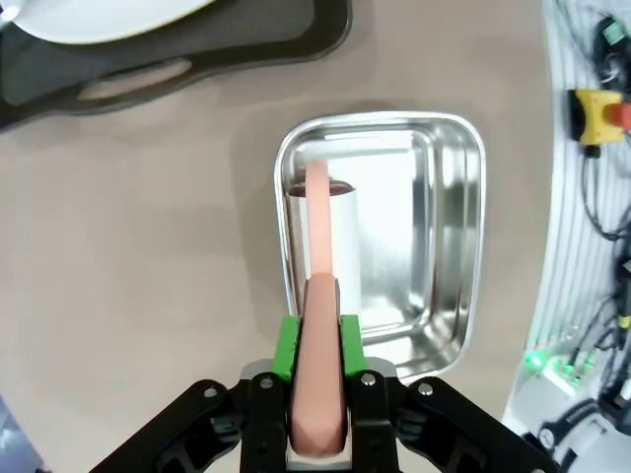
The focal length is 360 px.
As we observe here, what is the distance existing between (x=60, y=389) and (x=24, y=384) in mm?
53

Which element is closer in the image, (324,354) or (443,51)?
(324,354)

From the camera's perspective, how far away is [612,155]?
440 mm

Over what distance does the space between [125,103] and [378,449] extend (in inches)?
8.19

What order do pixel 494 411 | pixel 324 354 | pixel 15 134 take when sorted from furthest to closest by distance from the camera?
1. pixel 494 411
2. pixel 15 134
3. pixel 324 354

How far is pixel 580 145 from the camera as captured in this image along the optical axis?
16.88 inches

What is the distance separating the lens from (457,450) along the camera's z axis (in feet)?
0.272

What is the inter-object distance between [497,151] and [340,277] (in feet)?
0.565

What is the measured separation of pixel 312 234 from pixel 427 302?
15.1 centimetres

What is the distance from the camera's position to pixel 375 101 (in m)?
0.236

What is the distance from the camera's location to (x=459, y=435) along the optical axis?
0.082 metres

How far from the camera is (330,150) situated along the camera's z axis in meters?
0.236

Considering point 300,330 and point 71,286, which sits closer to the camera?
point 300,330

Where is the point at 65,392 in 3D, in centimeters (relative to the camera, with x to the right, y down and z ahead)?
(-24.9, 15.1, 27.4)

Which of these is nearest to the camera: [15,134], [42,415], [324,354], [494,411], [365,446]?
[365,446]

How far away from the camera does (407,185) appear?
25.7 centimetres

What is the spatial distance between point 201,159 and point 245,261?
3.17 inches

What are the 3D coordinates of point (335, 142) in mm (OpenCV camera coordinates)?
(14, -67, 233)

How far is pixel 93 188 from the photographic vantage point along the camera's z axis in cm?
22.6

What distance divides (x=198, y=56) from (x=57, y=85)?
0.372 ft

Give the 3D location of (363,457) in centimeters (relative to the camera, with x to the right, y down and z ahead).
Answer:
(1.1, 5.1, 7.4)

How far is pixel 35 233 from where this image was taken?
0.227 meters

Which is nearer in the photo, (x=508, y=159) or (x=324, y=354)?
(x=324, y=354)
